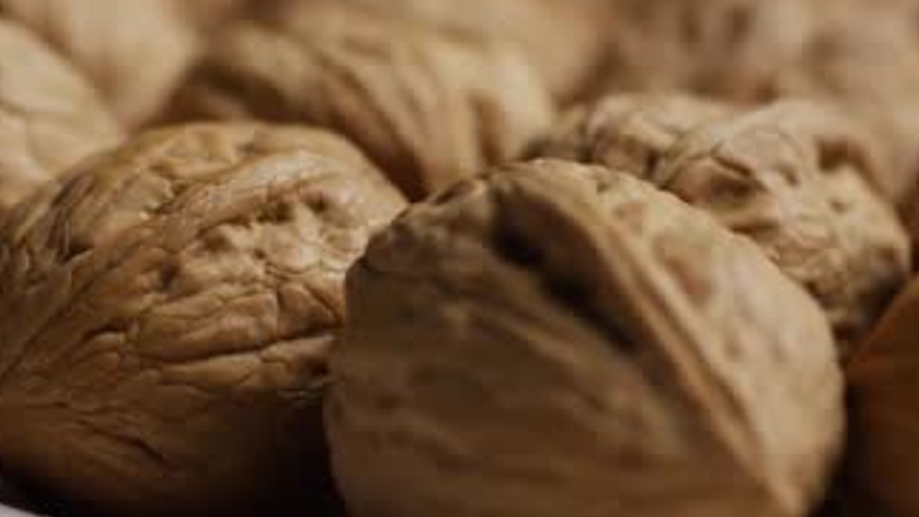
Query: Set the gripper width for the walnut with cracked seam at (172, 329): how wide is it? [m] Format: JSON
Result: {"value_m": 0.035}
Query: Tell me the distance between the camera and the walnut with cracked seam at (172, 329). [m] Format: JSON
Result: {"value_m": 0.272}
